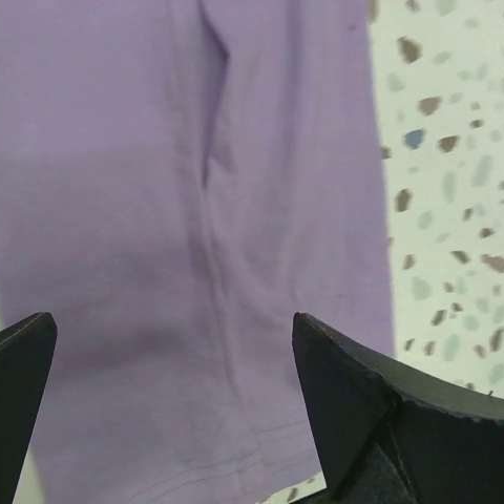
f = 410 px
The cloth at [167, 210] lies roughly 8.1 centimeters from the fingertips.
